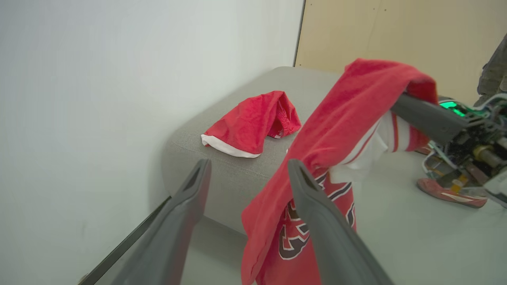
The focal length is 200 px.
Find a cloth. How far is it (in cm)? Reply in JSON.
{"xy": [263, 117], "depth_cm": 46.6}
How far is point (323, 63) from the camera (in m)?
1.83
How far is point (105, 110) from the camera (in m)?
0.44
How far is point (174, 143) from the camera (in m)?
0.56
